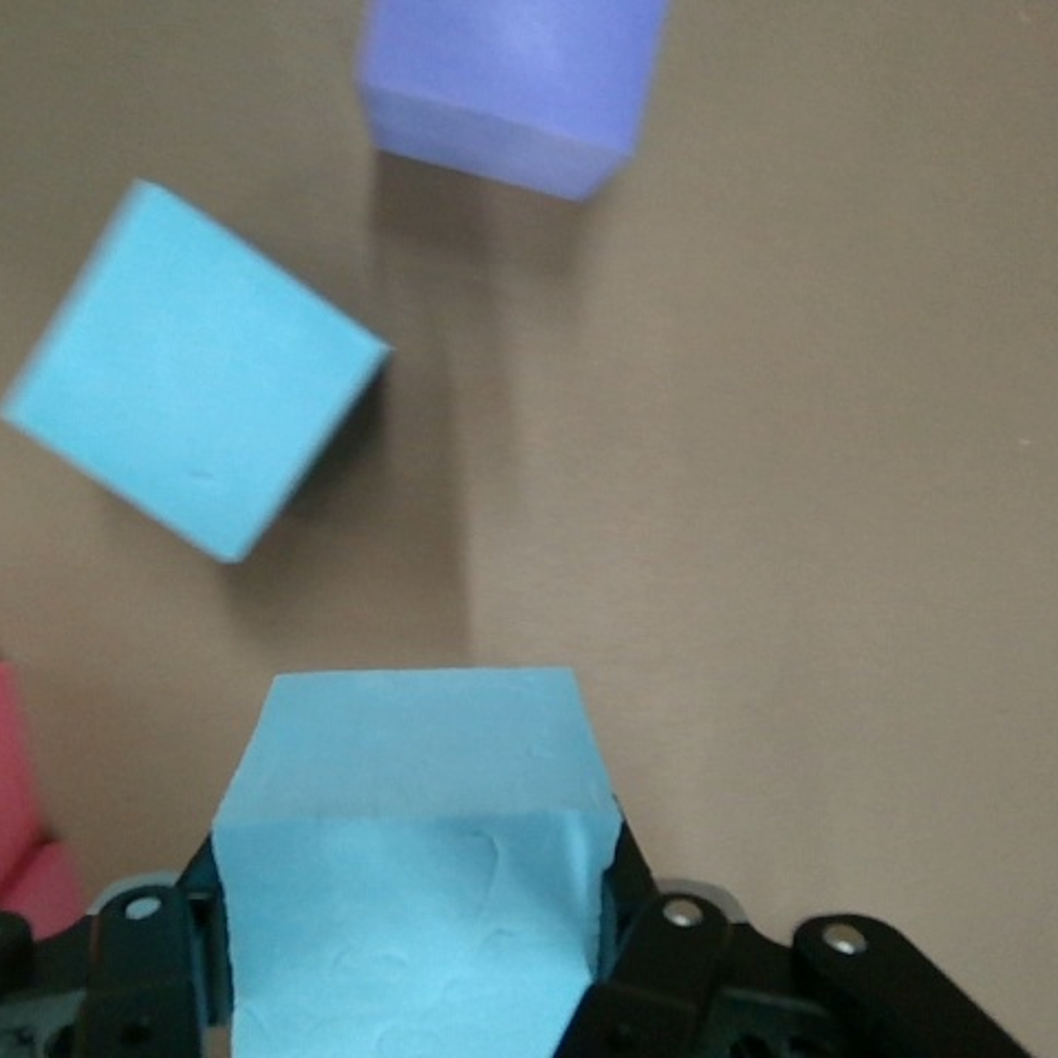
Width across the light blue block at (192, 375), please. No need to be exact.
6 centimetres
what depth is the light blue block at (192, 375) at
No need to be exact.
19 centimetres
